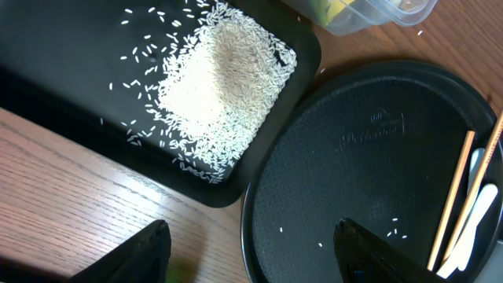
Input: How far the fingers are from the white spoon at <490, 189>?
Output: Close to 0.402 meters.
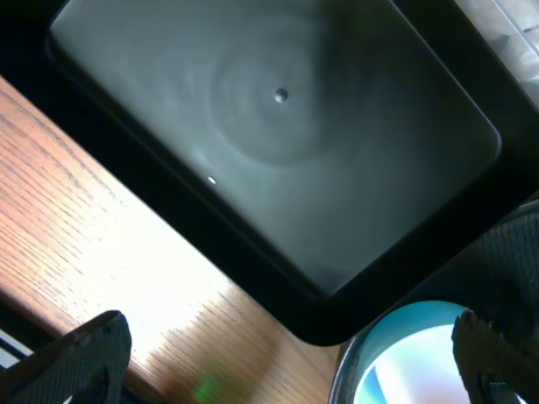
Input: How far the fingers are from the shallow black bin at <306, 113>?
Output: Close to 0.164 meters.
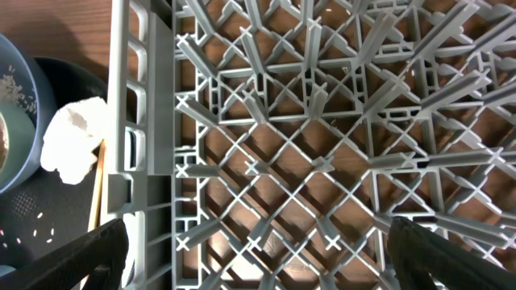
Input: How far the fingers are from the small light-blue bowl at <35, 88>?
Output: Close to 0.303 meters.
